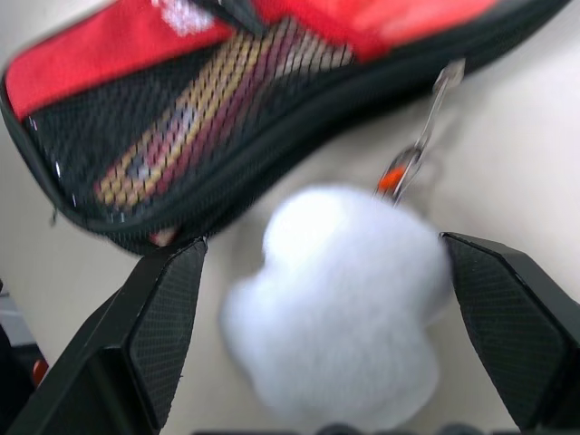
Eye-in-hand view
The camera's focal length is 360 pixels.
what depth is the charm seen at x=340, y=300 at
83 mm.
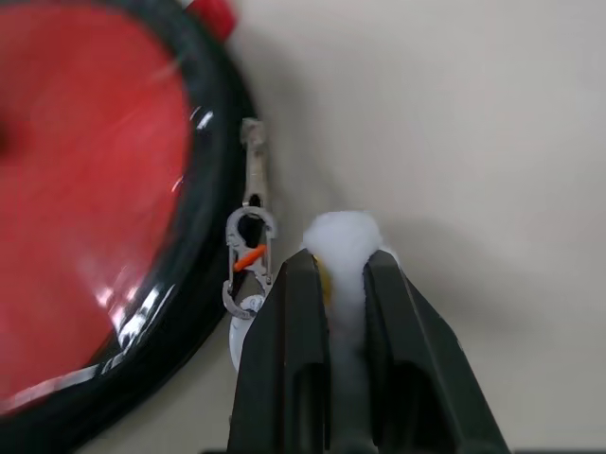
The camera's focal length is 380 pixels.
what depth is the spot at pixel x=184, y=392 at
126 mm.
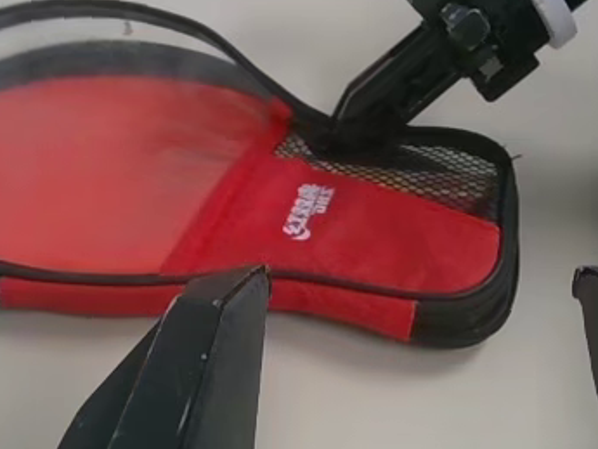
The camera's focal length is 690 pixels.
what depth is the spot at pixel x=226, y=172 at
300 mm.
